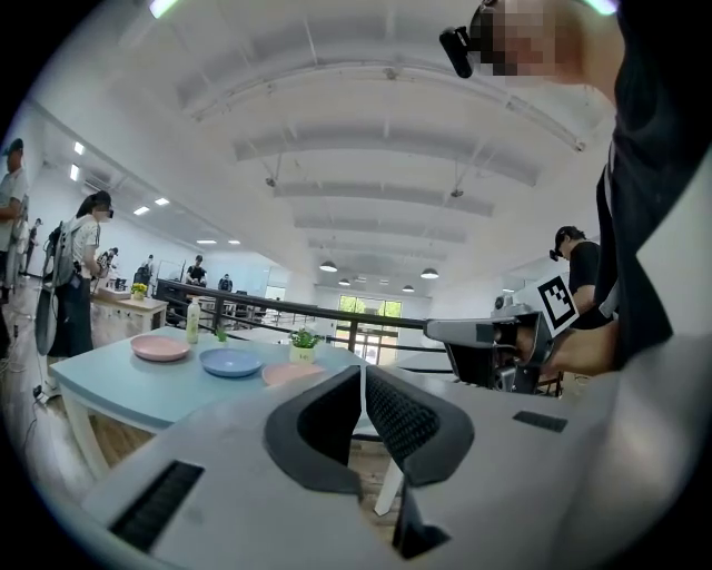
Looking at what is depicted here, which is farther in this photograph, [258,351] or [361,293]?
[361,293]

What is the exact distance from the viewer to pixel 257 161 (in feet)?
8.586

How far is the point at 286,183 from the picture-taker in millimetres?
3539

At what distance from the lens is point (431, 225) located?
4514mm

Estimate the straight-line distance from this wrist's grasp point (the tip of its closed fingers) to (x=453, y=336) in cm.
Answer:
11.1

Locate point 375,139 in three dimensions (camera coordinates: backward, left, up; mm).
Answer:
(-2188, -257, 2274)

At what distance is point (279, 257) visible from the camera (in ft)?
16.180

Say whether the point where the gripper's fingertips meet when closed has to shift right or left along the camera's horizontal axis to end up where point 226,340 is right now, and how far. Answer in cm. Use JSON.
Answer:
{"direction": "left", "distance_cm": 64.2}

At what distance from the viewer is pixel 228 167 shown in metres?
2.357

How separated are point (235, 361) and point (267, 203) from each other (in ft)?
14.661

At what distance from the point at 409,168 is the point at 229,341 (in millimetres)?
3736

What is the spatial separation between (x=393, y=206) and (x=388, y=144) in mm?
1940

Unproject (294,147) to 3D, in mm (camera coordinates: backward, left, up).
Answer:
(-2322, 1116, 2328)

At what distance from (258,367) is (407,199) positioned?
4137 mm

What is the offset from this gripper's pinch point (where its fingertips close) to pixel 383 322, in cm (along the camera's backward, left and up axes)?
(-119.2, -18.2, -26.1)

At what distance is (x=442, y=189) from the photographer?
3247 mm

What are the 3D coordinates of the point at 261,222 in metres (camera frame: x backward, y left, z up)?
(-3.788, 2.468, 1.542)

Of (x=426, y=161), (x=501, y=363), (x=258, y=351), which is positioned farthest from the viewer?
(x=426, y=161)

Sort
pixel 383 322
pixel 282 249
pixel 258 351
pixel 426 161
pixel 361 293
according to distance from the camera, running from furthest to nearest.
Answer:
pixel 361 293 → pixel 282 249 → pixel 426 161 → pixel 383 322 → pixel 258 351

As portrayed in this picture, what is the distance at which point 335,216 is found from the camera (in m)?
4.857

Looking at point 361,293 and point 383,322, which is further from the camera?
point 361,293

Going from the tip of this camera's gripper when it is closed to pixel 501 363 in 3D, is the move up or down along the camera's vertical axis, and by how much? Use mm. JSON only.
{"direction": "down", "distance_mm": 49}

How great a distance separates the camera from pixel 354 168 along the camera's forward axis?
3081 millimetres

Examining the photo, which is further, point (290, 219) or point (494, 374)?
point (290, 219)

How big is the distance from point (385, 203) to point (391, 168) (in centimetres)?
109.1

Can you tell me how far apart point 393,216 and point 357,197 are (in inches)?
49.08

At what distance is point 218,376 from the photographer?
1.348 ft
